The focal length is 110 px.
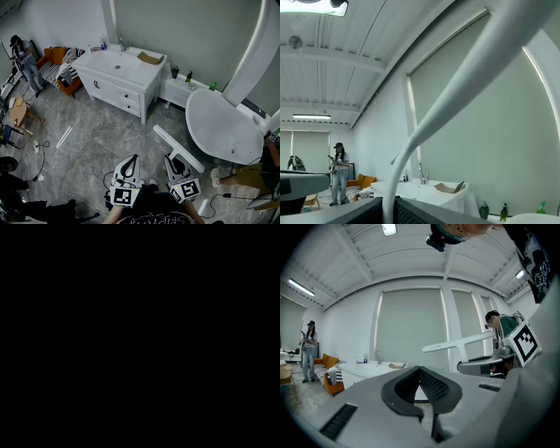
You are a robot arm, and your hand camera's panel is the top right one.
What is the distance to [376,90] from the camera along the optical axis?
2.56 meters

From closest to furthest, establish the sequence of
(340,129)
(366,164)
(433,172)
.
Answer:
(433,172), (366,164), (340,129)

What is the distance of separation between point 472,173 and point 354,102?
3461mm

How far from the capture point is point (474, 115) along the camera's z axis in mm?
1116

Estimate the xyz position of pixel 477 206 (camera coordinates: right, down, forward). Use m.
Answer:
(0.579, 0.789, 0.756)

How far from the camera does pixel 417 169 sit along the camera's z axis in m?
1.40

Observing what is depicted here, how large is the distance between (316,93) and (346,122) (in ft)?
8.13

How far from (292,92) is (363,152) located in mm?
2745

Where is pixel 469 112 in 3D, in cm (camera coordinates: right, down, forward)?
(50.6, -0.2, 116.8)

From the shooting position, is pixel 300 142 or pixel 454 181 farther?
pixel 300 142

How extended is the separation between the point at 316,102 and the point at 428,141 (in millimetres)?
3381

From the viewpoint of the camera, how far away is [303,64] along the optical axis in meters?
1.33

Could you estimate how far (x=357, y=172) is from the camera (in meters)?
3.22

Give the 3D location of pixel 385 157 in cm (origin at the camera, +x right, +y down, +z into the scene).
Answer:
(-65.1, 86.7, 190.0)

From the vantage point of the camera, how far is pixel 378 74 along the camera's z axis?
2.34 m

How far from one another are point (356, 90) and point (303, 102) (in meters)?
1.76

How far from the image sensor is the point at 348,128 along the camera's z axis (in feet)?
14.20

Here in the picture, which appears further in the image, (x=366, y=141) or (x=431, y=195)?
(x=366, y=141)

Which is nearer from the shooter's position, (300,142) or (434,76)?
(434,76)

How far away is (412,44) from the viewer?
185.1 centimetres

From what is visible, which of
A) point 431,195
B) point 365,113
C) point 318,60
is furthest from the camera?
point 365,113

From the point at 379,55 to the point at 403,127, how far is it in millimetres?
1441

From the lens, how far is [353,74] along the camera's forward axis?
2134 millimetres
